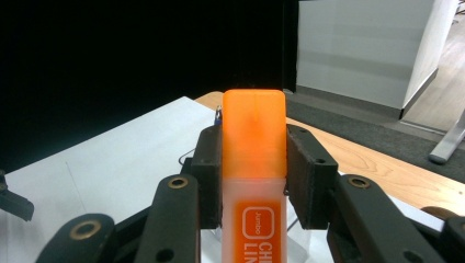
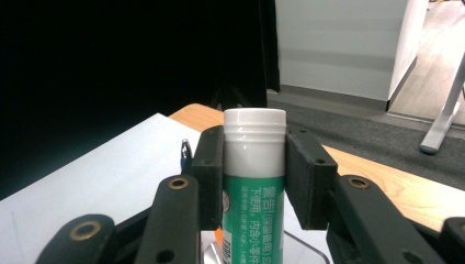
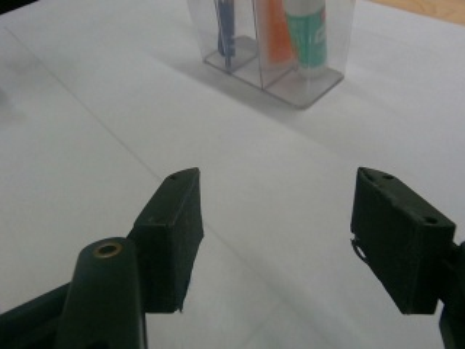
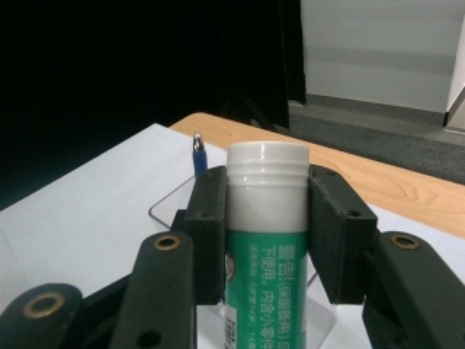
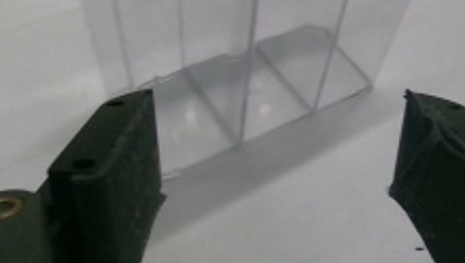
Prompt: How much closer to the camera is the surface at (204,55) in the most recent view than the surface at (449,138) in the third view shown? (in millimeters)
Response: 39 millimeters

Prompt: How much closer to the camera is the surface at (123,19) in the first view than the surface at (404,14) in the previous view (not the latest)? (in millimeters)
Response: 480 millimeters

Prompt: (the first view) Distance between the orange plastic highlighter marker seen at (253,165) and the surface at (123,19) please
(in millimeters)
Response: 950 millimeters

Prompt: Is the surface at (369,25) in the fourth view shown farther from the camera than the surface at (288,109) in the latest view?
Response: Yes

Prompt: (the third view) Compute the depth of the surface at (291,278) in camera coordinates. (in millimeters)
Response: 162 millimeters

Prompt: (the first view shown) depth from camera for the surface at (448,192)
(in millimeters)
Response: 309 millimeters

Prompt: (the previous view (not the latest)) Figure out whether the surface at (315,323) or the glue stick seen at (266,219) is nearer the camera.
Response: The glue stick seen at (266,219)

